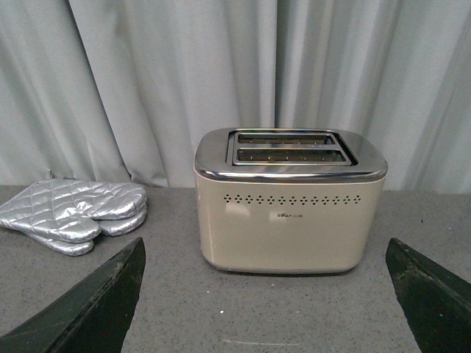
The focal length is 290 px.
With respect to the gripper, is the toaster at (288, 196) located on the left or on the right? Tell me briefly. Right.
The toaster at (288, 196) is how far from the camera? Roughly is fine. Tell me briefly. That's 35 centimeters.
